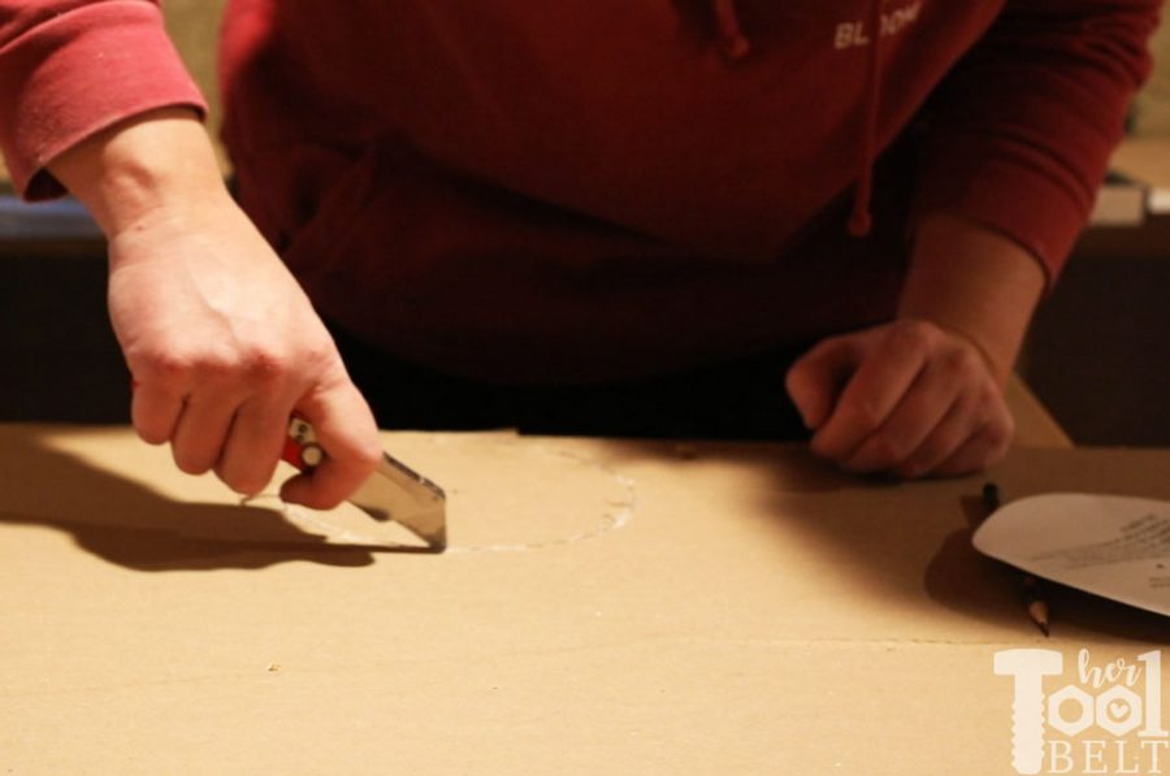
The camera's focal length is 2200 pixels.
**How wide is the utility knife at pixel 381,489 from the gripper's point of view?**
0.025 m

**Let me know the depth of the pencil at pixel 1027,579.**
0.854 m

